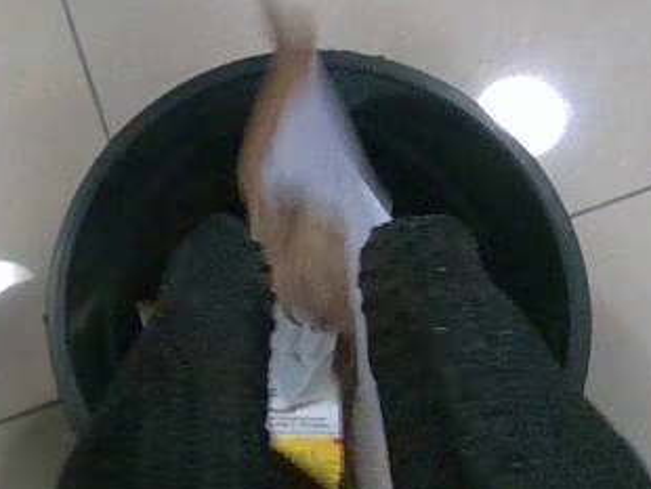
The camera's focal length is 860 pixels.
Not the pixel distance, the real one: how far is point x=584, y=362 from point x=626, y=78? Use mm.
Around 384 millimetres.
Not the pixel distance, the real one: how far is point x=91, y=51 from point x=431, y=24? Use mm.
Around 282 millimetres.
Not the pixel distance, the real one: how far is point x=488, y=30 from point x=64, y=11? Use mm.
Around 353 millimetres.
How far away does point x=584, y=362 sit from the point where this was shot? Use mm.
Around 389 millimetres.
